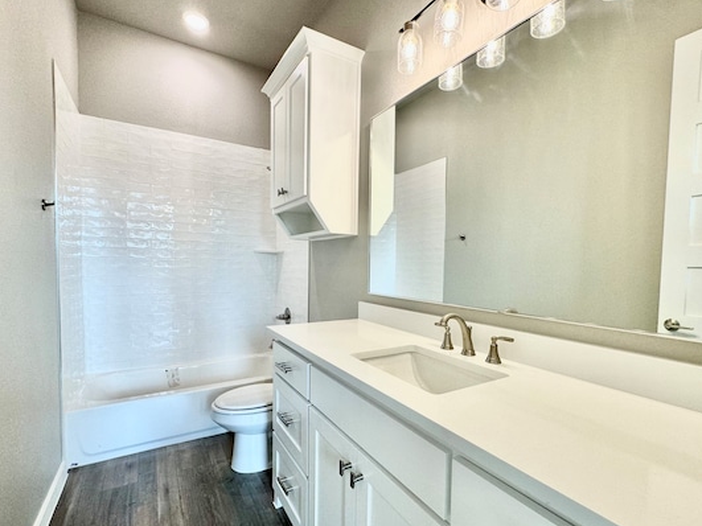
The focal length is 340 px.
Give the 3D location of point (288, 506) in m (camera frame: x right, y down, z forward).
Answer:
(-0.26, 1.02, 1.34)

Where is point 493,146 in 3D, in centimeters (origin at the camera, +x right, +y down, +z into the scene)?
(51, -41, 121)

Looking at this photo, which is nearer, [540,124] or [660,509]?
[660,509]

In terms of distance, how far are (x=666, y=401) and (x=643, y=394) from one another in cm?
4

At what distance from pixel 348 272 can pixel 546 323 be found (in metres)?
1.16

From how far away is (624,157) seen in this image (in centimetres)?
86

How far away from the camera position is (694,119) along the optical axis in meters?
0.74

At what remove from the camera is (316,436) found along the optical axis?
43.3 inches

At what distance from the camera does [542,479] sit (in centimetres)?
44

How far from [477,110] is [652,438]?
1.13m

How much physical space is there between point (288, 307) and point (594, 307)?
7.26 feet

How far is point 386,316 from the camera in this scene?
1595 millimetres

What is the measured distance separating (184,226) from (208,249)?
24 centimetres

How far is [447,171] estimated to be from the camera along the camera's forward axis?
4.60ft

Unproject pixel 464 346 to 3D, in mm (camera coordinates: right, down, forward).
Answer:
(383, 285, 1101)

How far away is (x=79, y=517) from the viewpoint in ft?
5.01

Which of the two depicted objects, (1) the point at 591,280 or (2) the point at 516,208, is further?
(2) the point at 516,208

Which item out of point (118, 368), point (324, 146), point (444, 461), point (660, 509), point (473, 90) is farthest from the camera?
point (118, 368)

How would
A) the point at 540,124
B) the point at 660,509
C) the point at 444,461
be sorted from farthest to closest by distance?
the point at 540,124
the point at 444,461
the point at 660,509

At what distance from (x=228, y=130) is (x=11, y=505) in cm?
261

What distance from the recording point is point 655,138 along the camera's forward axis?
2.63 feet

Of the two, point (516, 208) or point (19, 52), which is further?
point (19, 52)

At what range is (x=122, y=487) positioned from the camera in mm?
1746
